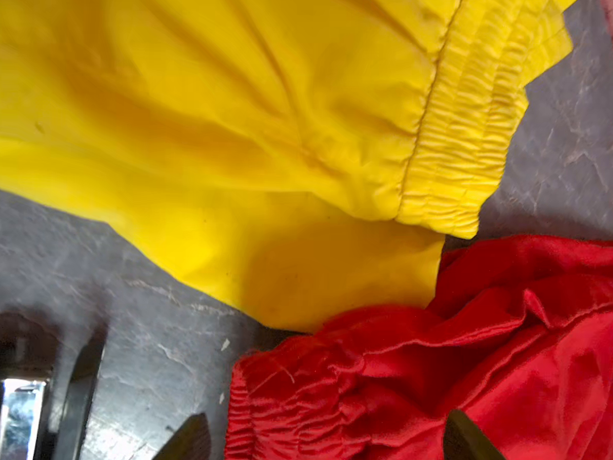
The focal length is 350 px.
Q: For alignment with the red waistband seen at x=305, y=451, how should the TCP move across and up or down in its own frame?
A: Go 0.007 m left and 0.053 m down.
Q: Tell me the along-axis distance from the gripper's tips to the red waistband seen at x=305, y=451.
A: 0.030 m along the approach axis.
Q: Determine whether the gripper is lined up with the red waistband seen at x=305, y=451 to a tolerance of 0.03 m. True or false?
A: False.
